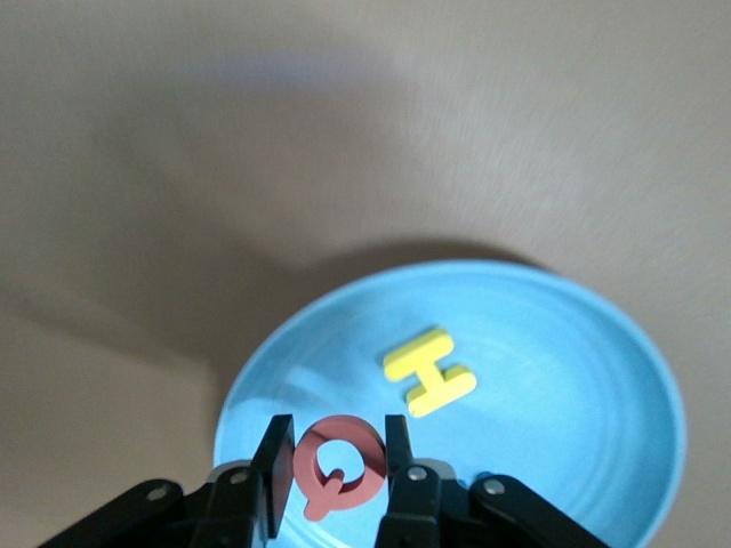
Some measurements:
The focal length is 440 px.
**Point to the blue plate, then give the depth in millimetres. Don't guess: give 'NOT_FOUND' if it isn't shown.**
x=571, y=388, 194 mm

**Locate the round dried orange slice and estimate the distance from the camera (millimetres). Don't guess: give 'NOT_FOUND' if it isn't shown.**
NOT_FOUND

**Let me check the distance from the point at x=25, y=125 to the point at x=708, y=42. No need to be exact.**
Straight line: 248 mm.

